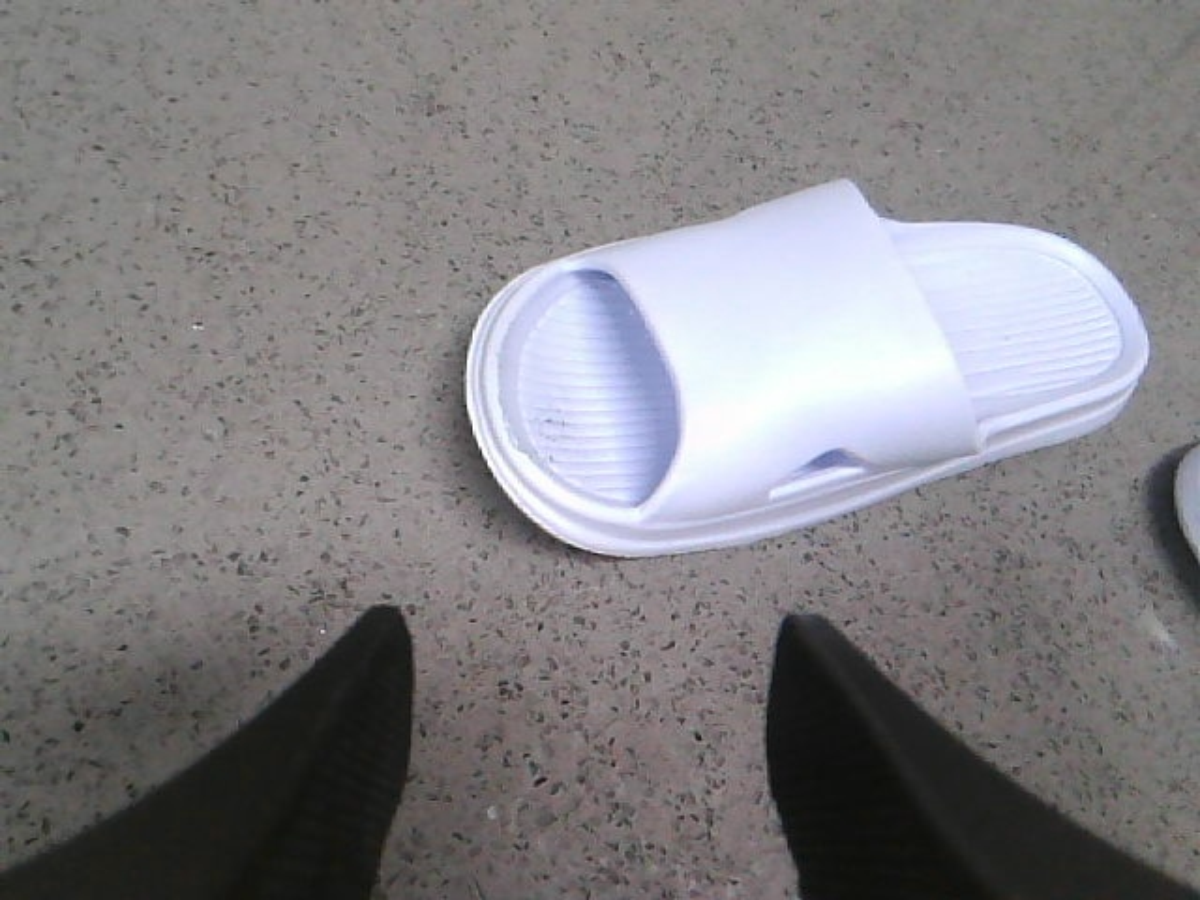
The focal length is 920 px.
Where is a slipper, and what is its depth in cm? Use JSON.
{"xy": [739, 379], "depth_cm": 23.2}
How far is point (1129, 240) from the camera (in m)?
0.386
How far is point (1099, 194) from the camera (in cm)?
39.6
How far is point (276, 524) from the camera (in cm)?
23.3
